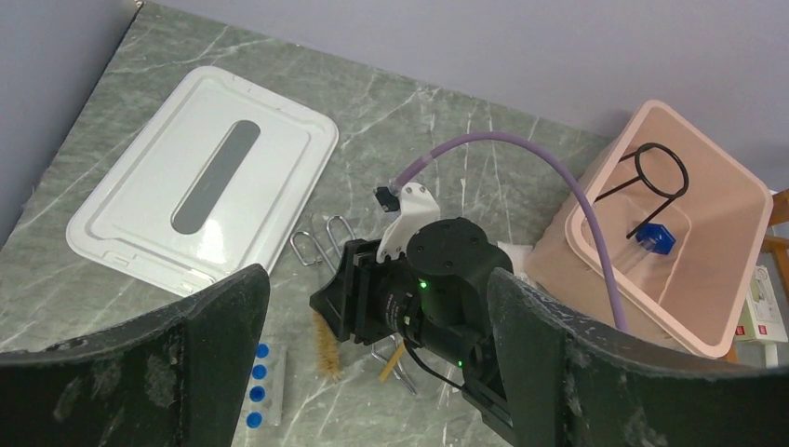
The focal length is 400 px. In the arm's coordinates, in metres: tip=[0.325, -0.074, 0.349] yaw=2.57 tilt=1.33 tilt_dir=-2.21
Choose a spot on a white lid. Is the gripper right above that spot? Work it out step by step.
White lid: pixel (190, 211)
Spot straight below the gripper: (308, 363)
Error right in the picture ≈ -0.152 m
Error up in the picture ≈ 0.159 m
Picture right, in the arm's axes = (cos(yaw), sin(yaw)) = (cos(2.57), sin(2.57)) = (-0.841, 0.541)
Picture up, in the arm's axes = (-sin(yaw), cos(yaw)) = (-0.541, -0.841)
Move = error right * picture right + error up * picture up = -0.152 * (-0.841, 0.541) + 0.159 * (-0.541, -0.841) = (0.042, -0.216) m
Goal = tip + move = (0.325, -0.074) + (0.042, -0.216) = (0.367, -0.290) m
Distance to move = sqrt(0.042^2 + (-0.216)^2) = 0.220 m
Lined up (within 0.02 m)? 0.220 >= 0.02, so no
